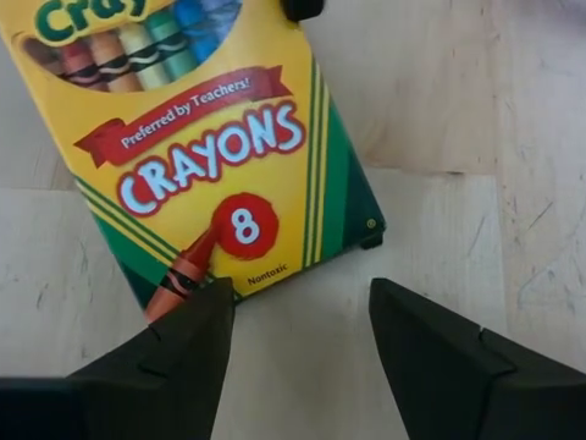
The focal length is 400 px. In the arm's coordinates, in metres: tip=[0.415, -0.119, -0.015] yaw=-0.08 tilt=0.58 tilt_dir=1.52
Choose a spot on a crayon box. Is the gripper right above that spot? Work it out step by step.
Crayon box: pixel (176, 84)
Going straight down, the gripper lands at: (304, 292)
Gap right in the image ~ -0.032 m
Gap up in the image ~ 0.048 m
Image right, in the arm's axes = (cos(yaw), sin(yaw)) = (cos(-0.08), sin(-0.08)) = (0.997, -0.080)
Image up, in the arm's axes = (-sin(yaw), cos(yaw)) = (0.080, 0.997)
Move = gap right * image right + gap up * image up = -0.032 * (0.997, -0.080) + 0.048 * (0.080, 0.997) = (-0.028, 0.050) m
Target = tip + move = (0.415, -0.119) + (-0.028, 0.050) = (0.387, -0.069) m
Distance to move = sqrt((-0.028)**2 + 0.050**2) = 0.057 m
Lined up (within 0.02 m)? 0.057 >= 0.02, so no
